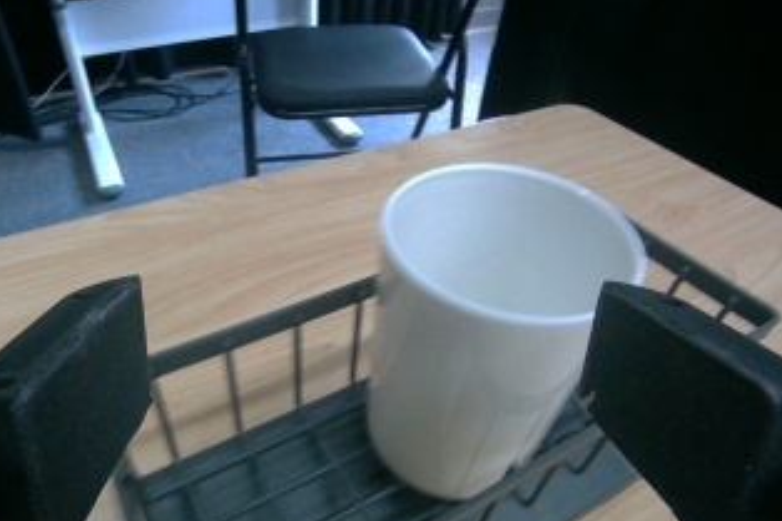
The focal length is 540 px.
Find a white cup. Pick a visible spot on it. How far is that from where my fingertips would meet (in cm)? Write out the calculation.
Where the fingertips would meet: pixel (362, 328), depth ≈ 11.4 cm
White cup: pixel (486, 330), depth ≈ 13.2 cm
Ahead = object depth − fingertip depth = 13.2 − 11.4 = 1.8 cm
Right of the fingertips ≈ 3.2 cm
Down from the fingertips ≈ 0.2 cm
Distance = √(ahead² + right² + down²) = √(1.8² + 3.2² + 0.2²) = 3.7 cm
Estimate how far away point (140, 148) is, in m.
1.68
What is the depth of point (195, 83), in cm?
201.0
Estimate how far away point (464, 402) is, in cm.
15.6
